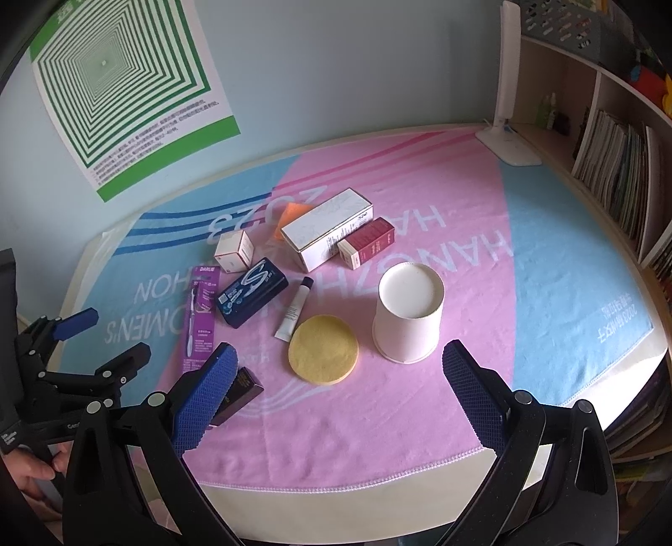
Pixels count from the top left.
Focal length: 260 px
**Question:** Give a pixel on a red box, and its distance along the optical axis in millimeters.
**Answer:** (x=366, y=242), 303 millimetres

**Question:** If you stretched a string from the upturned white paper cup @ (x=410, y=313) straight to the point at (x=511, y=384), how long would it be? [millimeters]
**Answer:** 154 millimetres

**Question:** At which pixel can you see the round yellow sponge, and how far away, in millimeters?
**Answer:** (x=324, y=349), 259 millimetres

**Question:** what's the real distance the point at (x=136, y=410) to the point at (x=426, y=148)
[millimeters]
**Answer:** 560 millimetres

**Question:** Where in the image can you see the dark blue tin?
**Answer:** (x=252, y=290)

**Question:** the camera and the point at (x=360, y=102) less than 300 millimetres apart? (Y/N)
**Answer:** N

